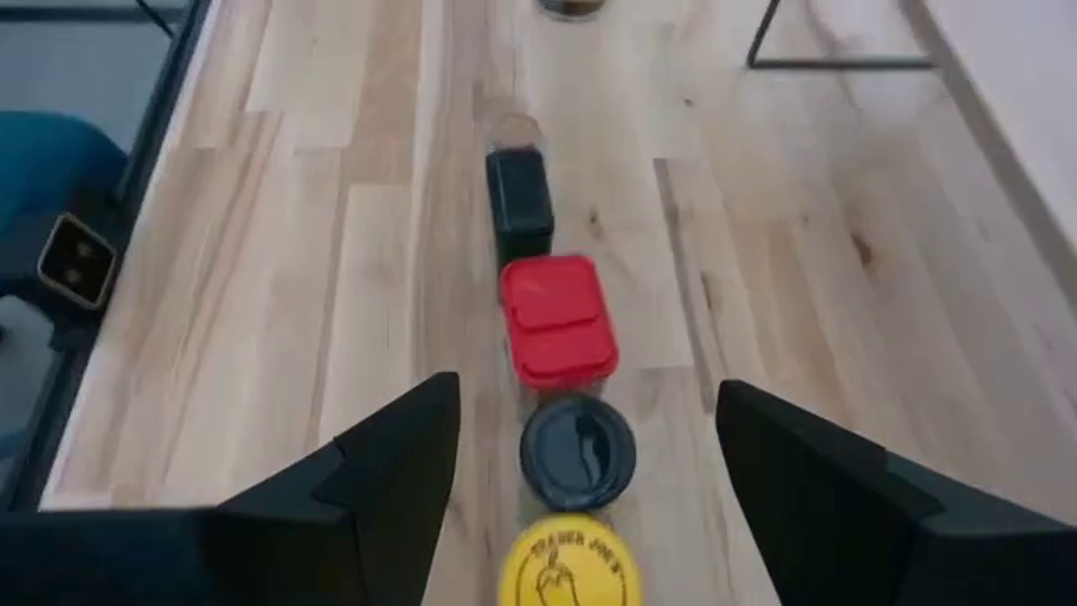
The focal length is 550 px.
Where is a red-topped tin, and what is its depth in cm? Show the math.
Location: (562, 344)
Endpoints: (509, 333), (608, 313)
Size in the image = sqrt((608 - 509)**2 + (333 - 313)**2) = 101 px
True size ~ 4.8 cm
Depth = focal length * true size / size in the image = 550 * 4.8 / 101 = 26.1 cm
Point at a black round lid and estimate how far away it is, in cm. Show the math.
Location: (578, 443)
Endpoints: (578, 394), (578, 510)
Size in the image = 510 - 394 = 116 px
True size ~ 4.3 cm
Depth = focal length * true size / size in the image = 550 * 4.3 / 116 = 20.4 cm
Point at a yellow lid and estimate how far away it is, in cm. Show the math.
Location: (569, 564)
Endpoints: (507, 560), (633, 560)
Size in the image = 633 - 507 = 126 px
True size ~ 4.3 cm
Depth = focal length * true size / size in the image = 550 * 4.3 / 126 = 18.8 cm
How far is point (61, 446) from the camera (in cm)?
29.8
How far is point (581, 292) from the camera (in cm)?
26.2
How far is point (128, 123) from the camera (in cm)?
133.7
